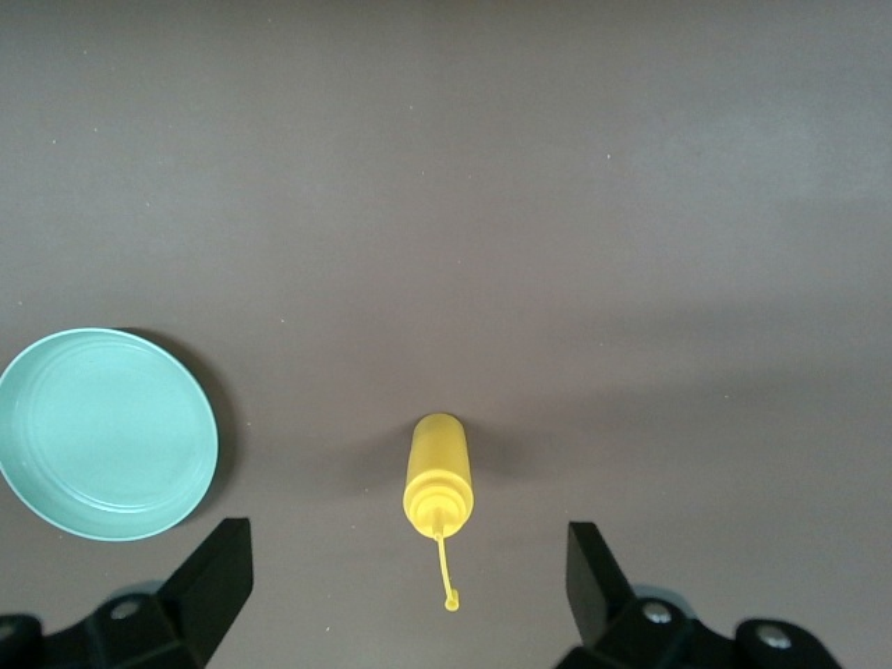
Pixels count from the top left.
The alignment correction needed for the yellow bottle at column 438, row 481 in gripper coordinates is 0.5 centimeters to the right and 6.0 centimeters down.
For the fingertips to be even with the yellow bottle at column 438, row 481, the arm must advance 19.2 centimeters.
